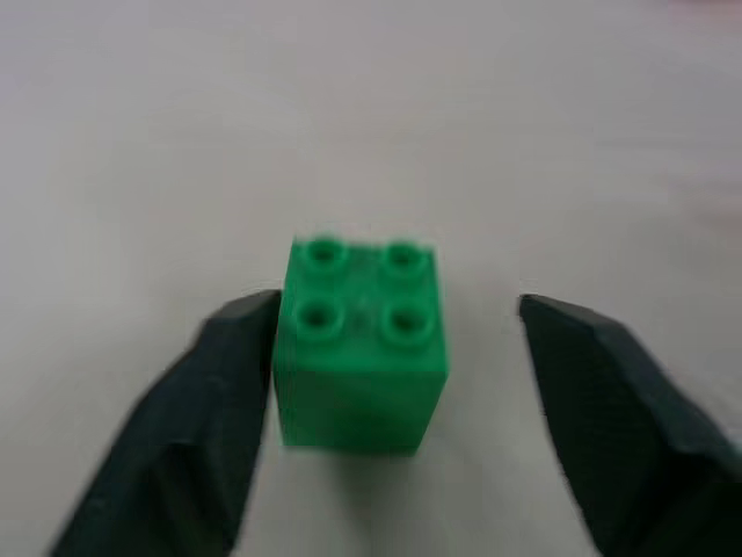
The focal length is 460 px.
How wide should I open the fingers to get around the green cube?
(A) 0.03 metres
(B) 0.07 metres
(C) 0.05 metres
(A)

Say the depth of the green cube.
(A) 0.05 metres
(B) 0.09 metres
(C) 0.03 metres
(B)

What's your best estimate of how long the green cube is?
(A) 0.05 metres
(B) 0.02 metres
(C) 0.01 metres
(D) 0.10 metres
(A)

